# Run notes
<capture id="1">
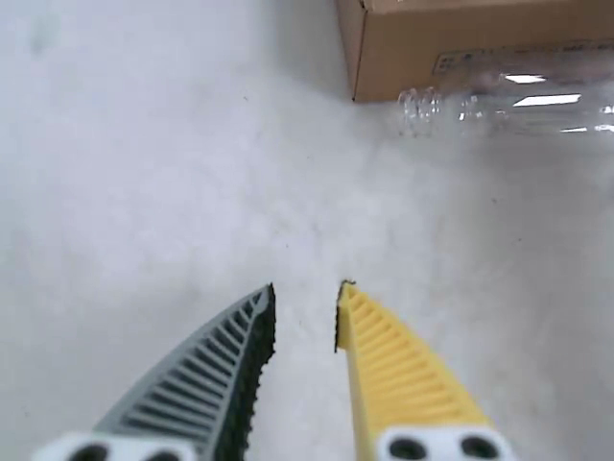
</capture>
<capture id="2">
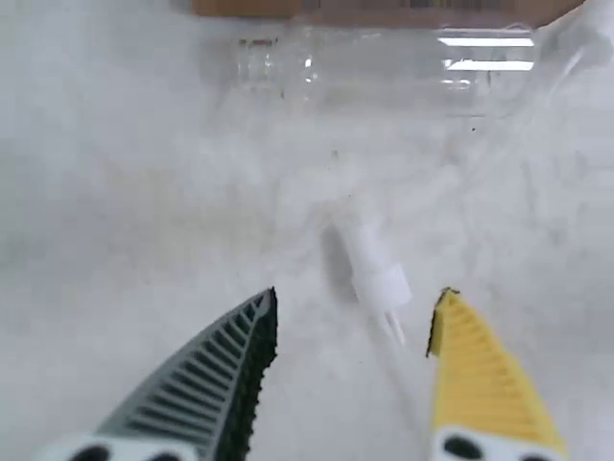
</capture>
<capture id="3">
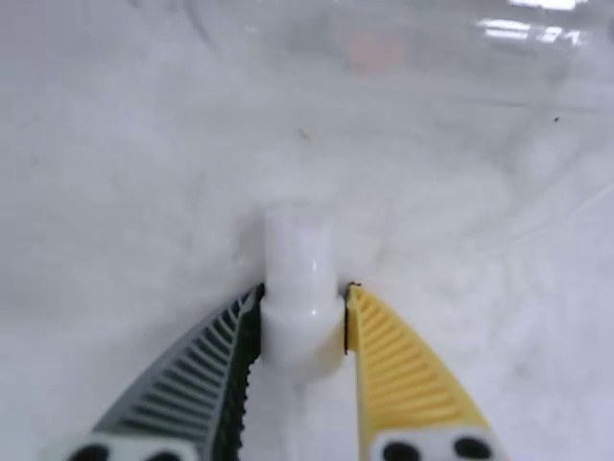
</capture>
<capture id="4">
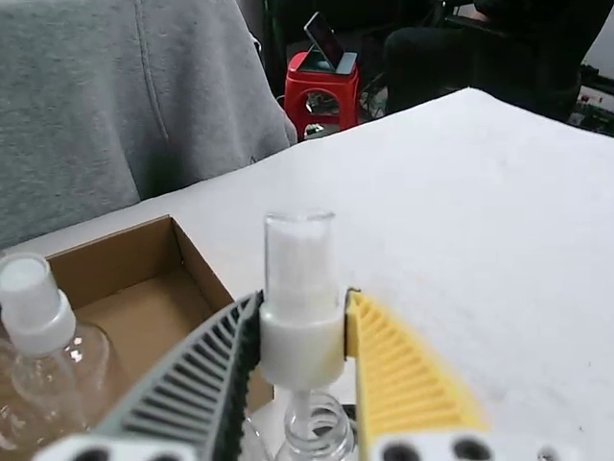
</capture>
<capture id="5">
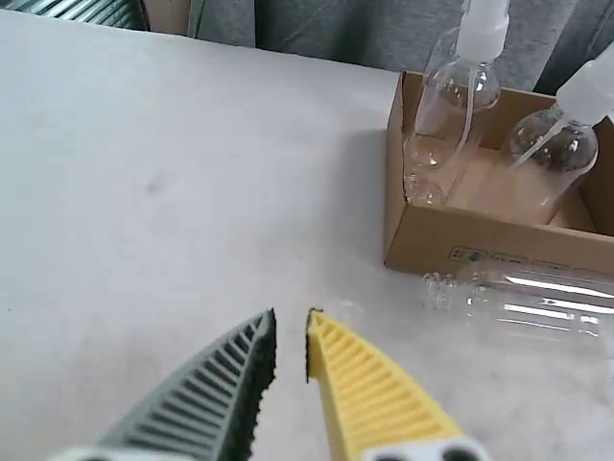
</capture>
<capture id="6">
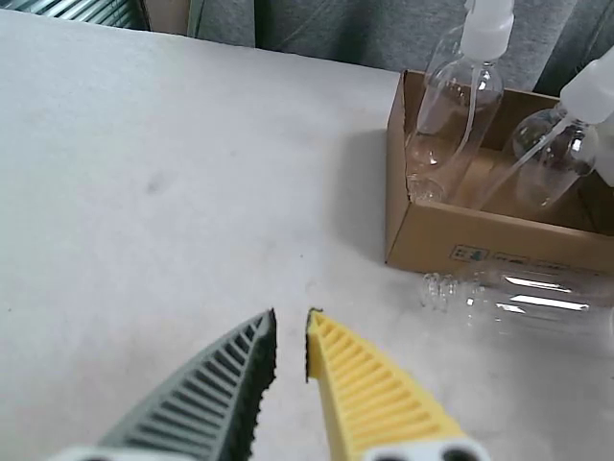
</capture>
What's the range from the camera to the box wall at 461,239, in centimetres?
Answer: About 23.2 centimeters.
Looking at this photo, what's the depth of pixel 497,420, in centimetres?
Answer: About 20.1 centimeters.
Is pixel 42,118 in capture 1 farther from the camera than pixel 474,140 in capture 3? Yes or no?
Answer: Yes.
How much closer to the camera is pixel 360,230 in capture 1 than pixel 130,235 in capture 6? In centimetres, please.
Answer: 6.5 centimeters.
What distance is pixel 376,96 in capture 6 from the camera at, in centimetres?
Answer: About 39.3 centimeters.
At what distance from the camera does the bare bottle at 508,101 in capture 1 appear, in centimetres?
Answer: About 20.6 centimeters.
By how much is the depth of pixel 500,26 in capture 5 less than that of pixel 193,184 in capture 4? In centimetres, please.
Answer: 27.8 centimeters.
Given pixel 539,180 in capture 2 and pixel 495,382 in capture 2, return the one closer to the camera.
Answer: Pixel 495,382 in capture 2.
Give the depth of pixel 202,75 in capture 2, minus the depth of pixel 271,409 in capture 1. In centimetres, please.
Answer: 3.5 centimeters.
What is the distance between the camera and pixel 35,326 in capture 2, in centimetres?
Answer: About 17.8 centimeters.
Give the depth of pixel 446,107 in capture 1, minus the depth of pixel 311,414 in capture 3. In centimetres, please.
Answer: 6.8 centimeters.
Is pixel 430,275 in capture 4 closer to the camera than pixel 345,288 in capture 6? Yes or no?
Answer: No.
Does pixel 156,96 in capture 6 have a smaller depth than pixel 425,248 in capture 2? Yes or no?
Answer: No.
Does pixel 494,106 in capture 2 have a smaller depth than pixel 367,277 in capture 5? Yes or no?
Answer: Yes.
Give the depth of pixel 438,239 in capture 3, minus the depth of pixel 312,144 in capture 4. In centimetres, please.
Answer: -44.1 centimeters.
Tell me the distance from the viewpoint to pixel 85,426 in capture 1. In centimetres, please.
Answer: About 15.5 centimeters.
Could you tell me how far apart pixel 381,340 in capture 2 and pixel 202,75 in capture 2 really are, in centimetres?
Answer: About 14.5 centimeters.
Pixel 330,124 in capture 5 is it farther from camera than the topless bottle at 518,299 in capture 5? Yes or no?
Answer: Yes.
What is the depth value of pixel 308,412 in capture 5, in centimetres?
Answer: About 19.4 centimeters.
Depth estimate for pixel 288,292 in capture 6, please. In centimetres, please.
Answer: About 23.6 centimeters.
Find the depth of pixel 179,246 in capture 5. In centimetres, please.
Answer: About 24.9 centimeters.
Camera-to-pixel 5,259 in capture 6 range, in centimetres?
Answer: About 22.9 centimeters.
